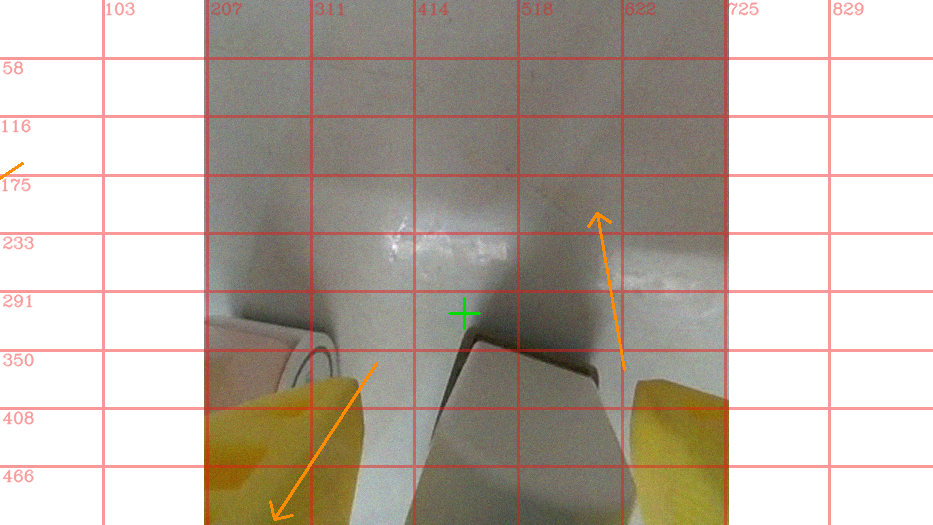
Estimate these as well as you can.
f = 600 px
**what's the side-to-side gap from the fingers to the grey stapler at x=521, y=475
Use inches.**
Approximately 0.1 inches right.

